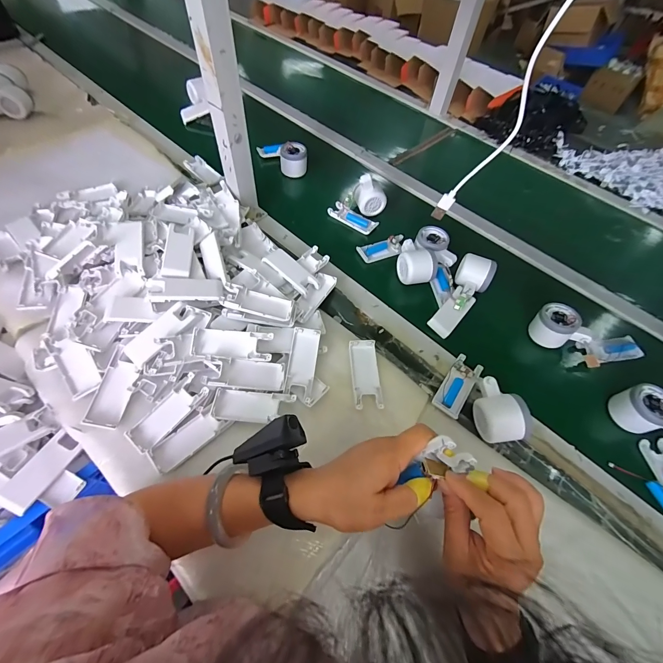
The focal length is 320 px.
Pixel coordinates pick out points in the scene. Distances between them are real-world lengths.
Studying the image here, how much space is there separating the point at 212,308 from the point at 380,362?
10.48 inches

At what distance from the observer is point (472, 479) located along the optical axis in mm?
272

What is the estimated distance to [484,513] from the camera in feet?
0.812

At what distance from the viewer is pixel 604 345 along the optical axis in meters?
0.538

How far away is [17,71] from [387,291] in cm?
112.5

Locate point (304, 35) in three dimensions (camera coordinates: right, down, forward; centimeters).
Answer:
(-9.9, -107.9, 117.7)

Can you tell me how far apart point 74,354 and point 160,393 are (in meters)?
0.133

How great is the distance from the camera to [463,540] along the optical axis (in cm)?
26.4

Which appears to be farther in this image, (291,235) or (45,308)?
(291,235)

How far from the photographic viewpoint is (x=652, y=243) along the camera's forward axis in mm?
723

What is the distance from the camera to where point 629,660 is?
1.039ft

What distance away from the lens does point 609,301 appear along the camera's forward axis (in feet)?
1.994

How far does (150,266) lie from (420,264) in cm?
43.1

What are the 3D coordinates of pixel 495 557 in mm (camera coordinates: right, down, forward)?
(121, 167, 240)

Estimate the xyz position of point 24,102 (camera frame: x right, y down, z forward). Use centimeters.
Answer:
(-73.0, -54.3, 76.9)

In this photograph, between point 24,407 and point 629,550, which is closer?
point 629,550

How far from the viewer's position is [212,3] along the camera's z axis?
0.404 meters

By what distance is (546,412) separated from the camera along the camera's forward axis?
1.837 ft

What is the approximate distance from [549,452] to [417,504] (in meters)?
0.288

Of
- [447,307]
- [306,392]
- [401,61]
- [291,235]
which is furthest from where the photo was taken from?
[401,61]

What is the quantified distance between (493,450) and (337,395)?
0.222 m

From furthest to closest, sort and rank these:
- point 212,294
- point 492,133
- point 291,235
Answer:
point 492,133 → point 291,235 → point 212,294
